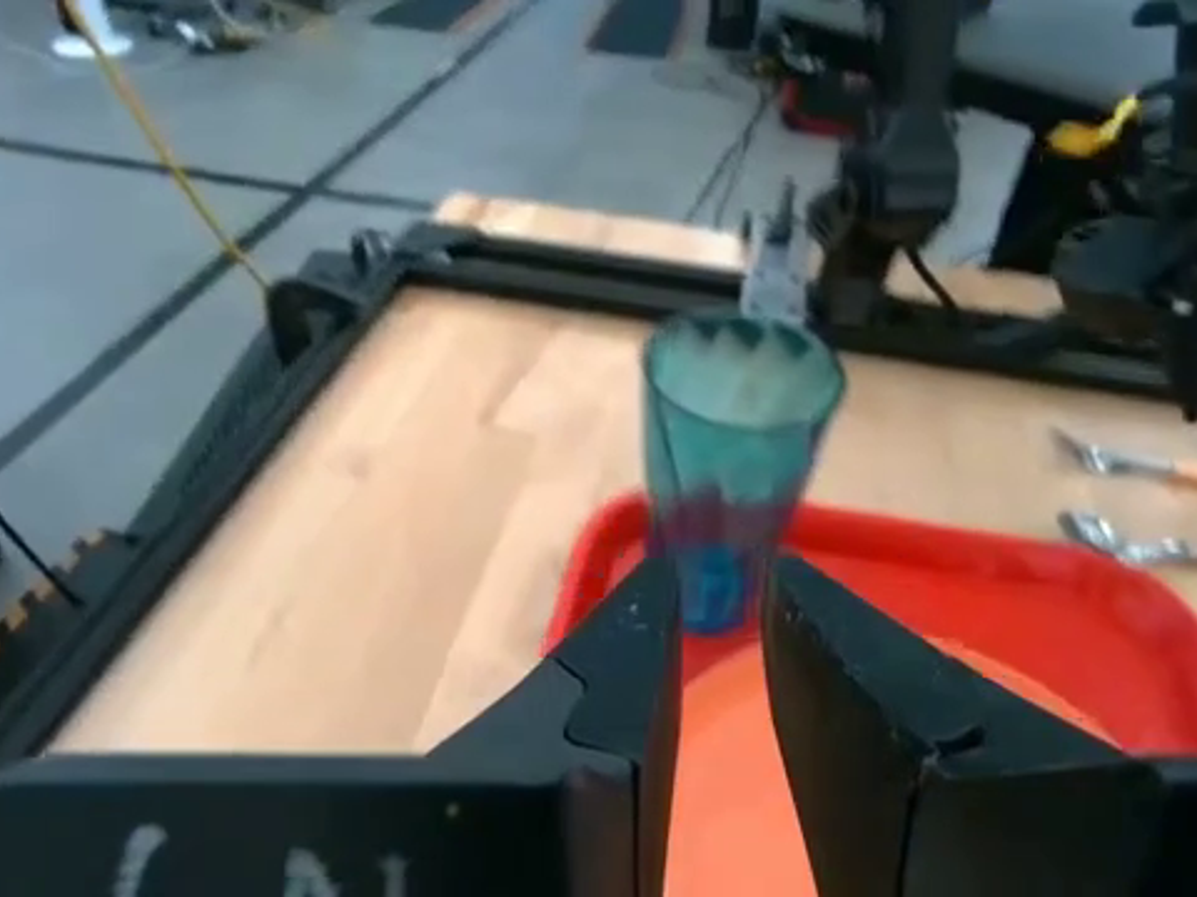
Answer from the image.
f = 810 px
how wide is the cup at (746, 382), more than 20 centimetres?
No.
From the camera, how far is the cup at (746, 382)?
40 centimetres.
